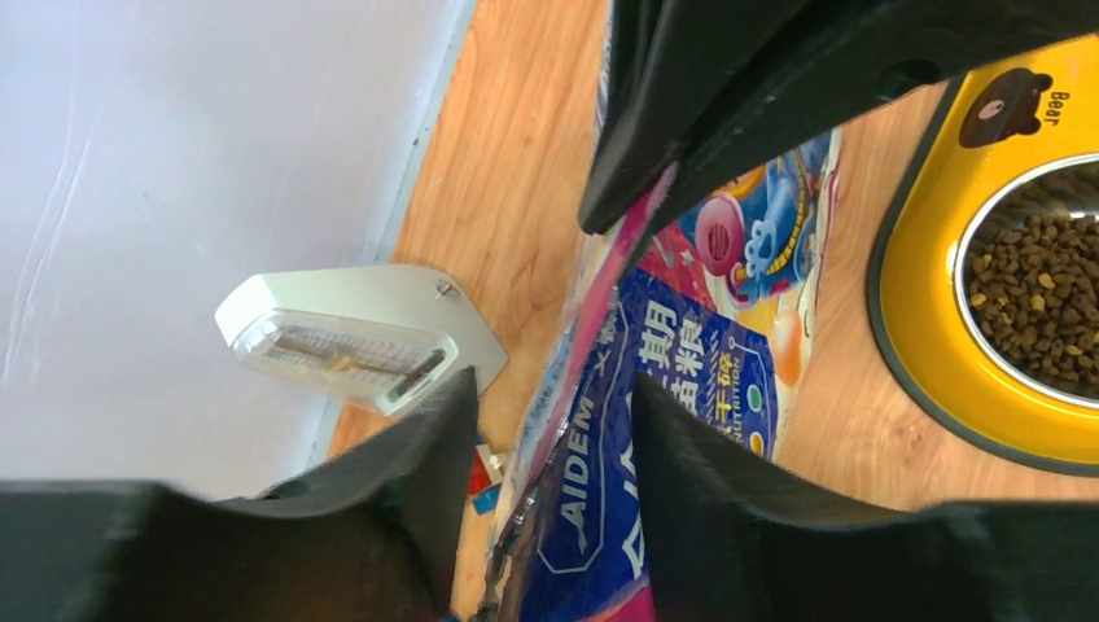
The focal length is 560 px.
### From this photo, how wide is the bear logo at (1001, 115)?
3.8 centimetres

